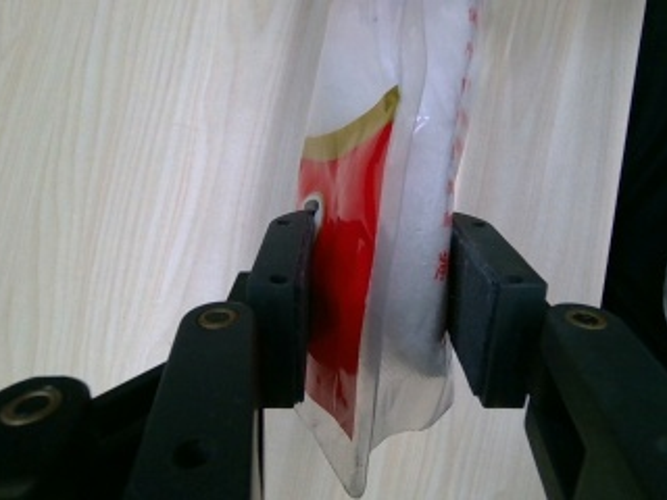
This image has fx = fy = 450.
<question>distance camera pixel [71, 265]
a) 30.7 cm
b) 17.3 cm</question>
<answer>a)</answer>
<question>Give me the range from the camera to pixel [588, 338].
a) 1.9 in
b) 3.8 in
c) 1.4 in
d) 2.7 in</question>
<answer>d)</answer>
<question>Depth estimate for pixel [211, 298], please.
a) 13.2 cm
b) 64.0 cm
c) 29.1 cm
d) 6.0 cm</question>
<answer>c)</answer>
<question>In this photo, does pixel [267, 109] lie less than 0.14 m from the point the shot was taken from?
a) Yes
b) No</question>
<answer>b)</answer>
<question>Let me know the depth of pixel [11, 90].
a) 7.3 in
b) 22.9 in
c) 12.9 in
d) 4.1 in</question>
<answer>c)</answer>
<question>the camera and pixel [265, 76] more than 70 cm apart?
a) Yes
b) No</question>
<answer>b)</answer>
